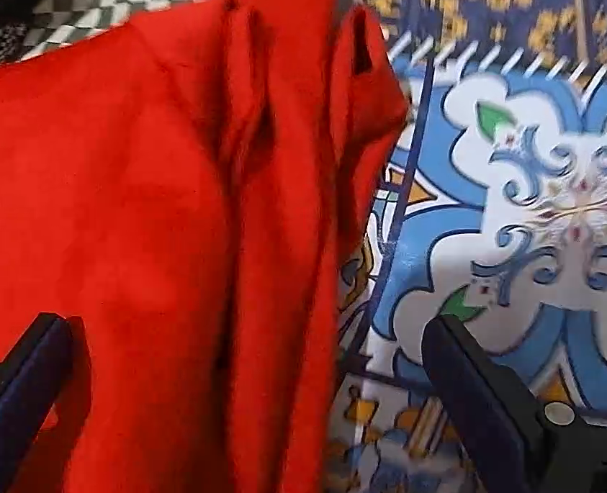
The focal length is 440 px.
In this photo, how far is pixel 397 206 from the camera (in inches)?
5.59

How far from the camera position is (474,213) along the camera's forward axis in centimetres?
13.5

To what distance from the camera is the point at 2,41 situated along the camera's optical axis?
0.681ft

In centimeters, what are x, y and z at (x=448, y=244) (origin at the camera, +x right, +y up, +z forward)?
(4.6, 0.0, 13.6)

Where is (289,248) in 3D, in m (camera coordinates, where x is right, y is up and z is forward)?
(-0.004, -0.001, 0.121)

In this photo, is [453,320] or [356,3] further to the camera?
[356,3]

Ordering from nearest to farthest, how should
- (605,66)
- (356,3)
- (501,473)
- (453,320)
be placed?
1. (501,473)
2. (453,320)
3. (605,66)
4. (356,3)

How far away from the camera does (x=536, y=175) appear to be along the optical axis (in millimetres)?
130

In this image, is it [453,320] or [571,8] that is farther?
[571,8]

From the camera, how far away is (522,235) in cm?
12.9

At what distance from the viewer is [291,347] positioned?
11.7 cm

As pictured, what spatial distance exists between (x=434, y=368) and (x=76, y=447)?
92mm

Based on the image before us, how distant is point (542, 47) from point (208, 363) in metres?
0.16

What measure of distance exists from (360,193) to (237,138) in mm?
42

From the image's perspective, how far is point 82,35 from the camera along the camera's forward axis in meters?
0.19

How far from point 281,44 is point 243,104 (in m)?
0.03

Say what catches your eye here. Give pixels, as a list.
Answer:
- folded red garment (128, 256)

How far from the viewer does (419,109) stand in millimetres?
145
